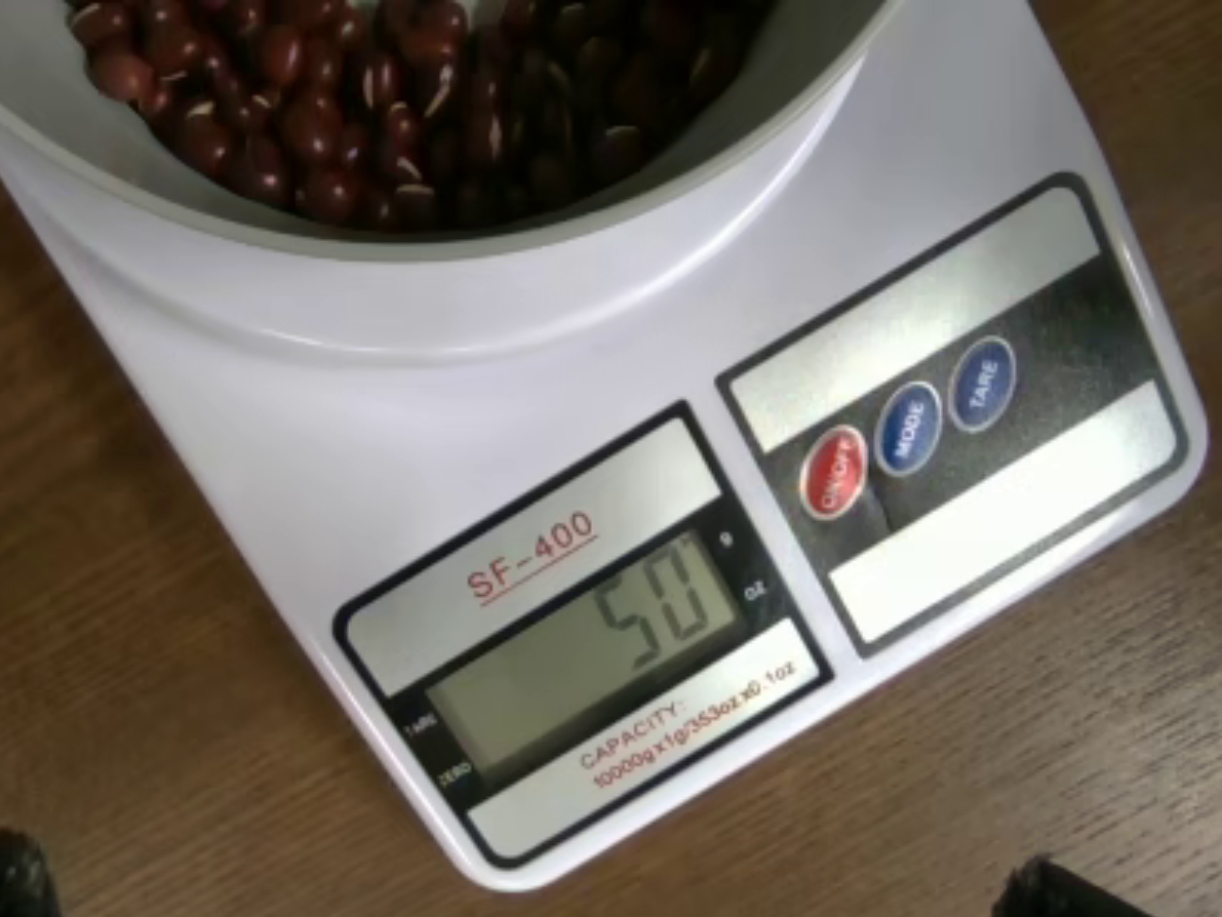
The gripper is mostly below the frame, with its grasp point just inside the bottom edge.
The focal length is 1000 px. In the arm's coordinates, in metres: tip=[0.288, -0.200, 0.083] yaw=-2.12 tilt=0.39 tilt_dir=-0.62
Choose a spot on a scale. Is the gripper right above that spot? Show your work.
Scale: pixel (620, 524)
Where the gripper would land: (523, 727)
Gap right in the picture ≈ 0.015 m
Gap up in the picture ≈ 0.034 m
Picture right, in the arm's axes = (cos(yaw), sin(yaw)) = (cos(-2.12), sin(-2.12)) = (-0.522, -0.853)
Picture up, in the arm's axes = (-sin(yaw), cos(yaw)) = (0.853, -0.522)
Move = gap right × picture right + gap up × picture up = 0.015 × (-0.522, -0.853) + 0.034 × (0.853, -0.522) = (0.021, -0.031) m
Target = tip + move = (0.288, -0.200) + (0.021, -0.031) = (0.309, -0.231) m
Length of the move = √(0.021² + (-0.031)²) = 0.037 m
Lined up (within 0.02 m)? 0.037 ≥ 0.02, so no
